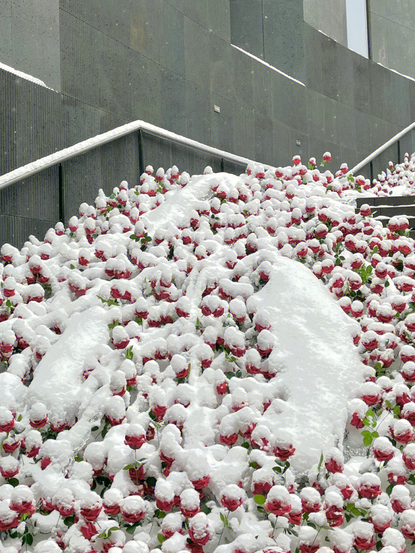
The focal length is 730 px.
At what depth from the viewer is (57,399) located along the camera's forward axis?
3382 mm

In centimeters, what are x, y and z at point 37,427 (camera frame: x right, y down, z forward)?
(-74, 66, 318)

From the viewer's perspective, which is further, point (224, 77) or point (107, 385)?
point (224, 77)

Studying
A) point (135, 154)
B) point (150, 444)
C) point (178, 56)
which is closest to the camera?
point (150, 444)

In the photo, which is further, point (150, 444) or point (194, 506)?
point (150, 444)

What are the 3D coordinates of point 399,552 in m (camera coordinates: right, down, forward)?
(0.64, 0.92, 2.46)

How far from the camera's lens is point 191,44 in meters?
8.50

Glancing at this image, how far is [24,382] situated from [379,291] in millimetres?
1986

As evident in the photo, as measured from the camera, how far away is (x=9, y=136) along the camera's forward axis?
18.4 ft

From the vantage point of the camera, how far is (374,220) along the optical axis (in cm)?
491

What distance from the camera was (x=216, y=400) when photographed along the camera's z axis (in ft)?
11.0

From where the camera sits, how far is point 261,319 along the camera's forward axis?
3651mm

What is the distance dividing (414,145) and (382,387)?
11.9 meters

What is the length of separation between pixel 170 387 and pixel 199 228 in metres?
1.78

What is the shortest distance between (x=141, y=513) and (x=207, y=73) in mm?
7016

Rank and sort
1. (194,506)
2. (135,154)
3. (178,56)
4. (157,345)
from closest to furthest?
(194,506) → (157,345) → (135,154) → (178,56)

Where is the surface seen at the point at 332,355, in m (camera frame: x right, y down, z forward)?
(0.60, 0.38, 3.54)

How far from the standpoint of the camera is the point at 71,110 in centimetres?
646

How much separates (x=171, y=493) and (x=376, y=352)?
1.41m

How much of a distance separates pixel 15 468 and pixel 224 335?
3.98ft

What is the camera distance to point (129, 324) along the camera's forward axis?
385cm

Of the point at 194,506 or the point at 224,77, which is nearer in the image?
the point at 194,506

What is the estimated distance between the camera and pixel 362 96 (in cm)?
1278
